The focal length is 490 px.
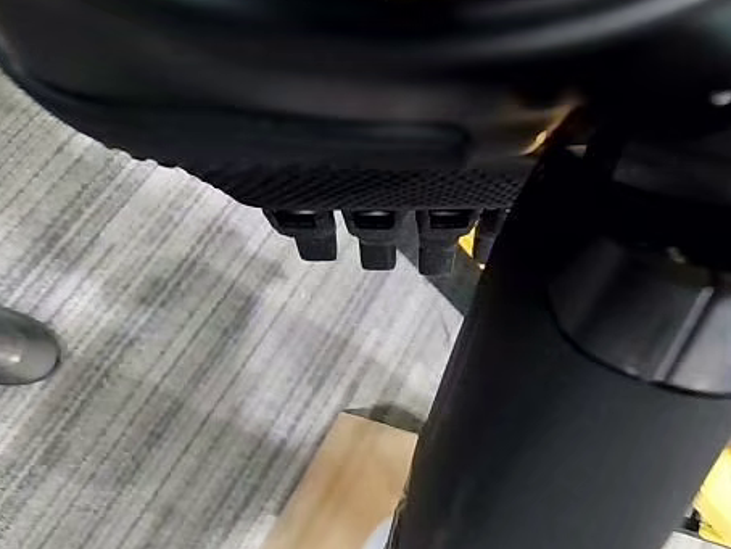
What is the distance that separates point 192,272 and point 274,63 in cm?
51.5

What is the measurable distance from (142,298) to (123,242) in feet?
0.190

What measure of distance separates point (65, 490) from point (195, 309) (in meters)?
0.201

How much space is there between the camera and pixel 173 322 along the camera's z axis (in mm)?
526

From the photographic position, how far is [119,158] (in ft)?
1.698

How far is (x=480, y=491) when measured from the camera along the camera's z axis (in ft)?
0.237

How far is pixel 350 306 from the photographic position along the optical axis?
63.3 cm

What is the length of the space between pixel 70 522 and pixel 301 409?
24.0cm

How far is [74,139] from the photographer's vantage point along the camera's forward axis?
0.501m

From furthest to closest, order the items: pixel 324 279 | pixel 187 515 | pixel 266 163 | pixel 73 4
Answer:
pixel 324 279 → pixel 187 515 → pixel 266 163 → pixel 73 4

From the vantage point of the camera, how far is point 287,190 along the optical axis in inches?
3.61

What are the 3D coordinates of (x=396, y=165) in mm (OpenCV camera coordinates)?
(5, -15, 69)

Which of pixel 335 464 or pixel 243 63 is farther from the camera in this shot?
pixel 335 464

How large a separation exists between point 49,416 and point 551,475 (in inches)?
20.50

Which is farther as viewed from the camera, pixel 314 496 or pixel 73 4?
pixel 314 496

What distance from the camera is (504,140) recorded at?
60 millimetres

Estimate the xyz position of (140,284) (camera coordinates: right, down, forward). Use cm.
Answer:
(-22.4, 1.1, 51.5)

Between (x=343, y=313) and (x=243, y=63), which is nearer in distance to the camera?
(x=243, y=63)

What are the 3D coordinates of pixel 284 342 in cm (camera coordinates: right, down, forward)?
(-9.5, 8.0, 58.4)

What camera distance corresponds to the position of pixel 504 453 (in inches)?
2.69

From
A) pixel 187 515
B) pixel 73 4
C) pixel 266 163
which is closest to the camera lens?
pixel 73 4

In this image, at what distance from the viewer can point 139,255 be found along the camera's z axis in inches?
20.35

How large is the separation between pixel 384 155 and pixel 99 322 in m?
0.503
